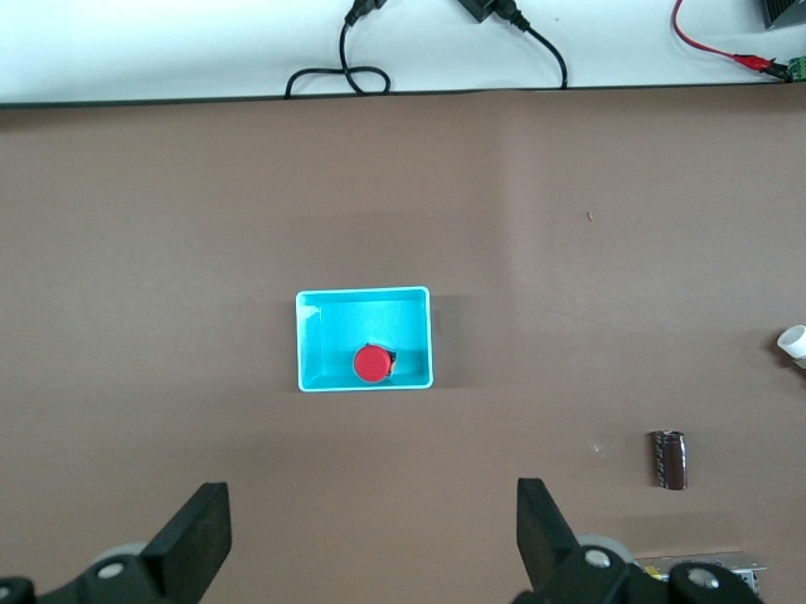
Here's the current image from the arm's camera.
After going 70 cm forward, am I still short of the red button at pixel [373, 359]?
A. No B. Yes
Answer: A
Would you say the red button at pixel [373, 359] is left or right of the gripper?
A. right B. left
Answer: B
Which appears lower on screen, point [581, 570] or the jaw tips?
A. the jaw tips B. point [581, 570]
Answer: B
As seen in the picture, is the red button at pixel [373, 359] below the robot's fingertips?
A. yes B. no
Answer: B
